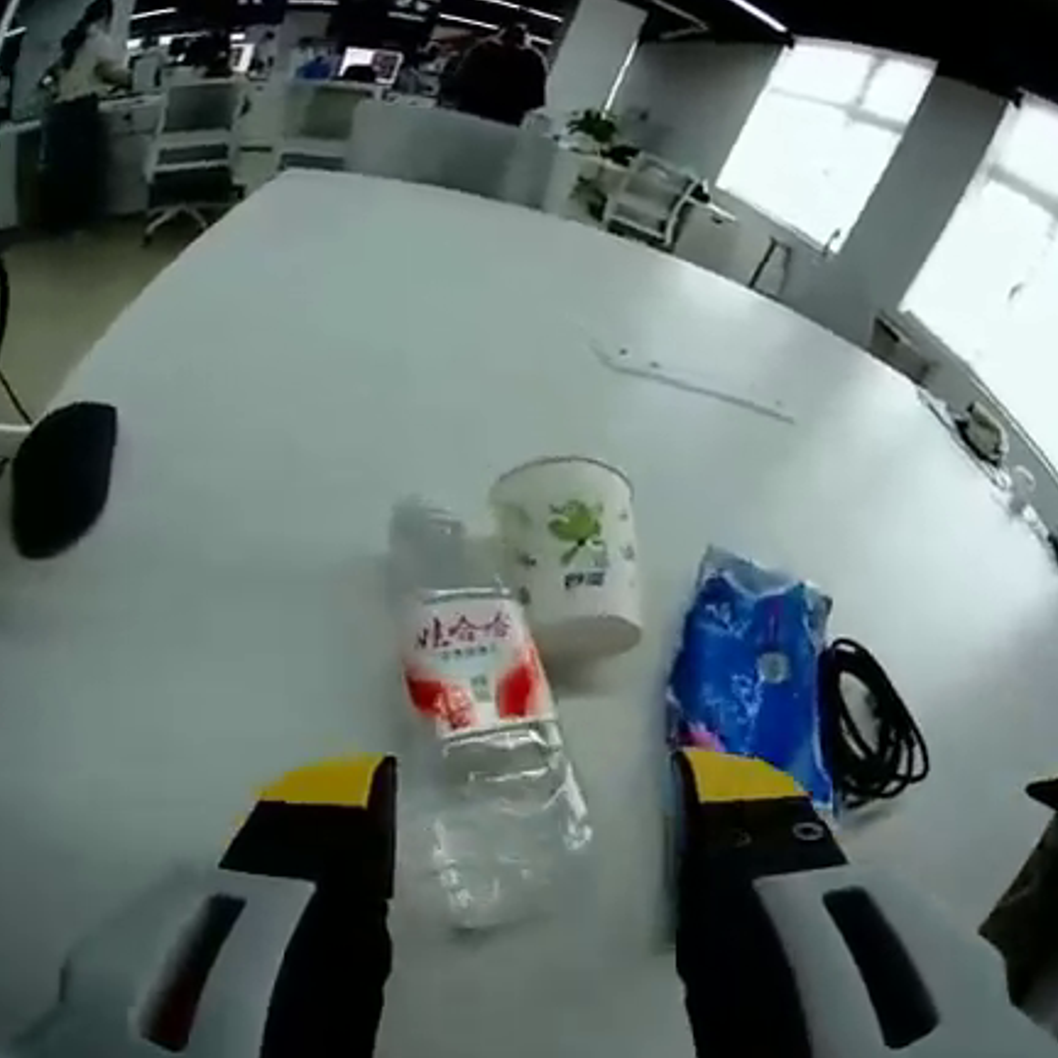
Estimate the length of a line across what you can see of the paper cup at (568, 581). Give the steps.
Physical size ≈ 9.4 cm
Edge pixels: (558, 456), (576, 663)
Apparent size = √((576 - 558)² + (663 - 456)²) = 208 px
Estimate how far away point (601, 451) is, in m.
0.365
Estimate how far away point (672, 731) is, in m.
0.218
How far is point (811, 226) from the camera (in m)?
2.779
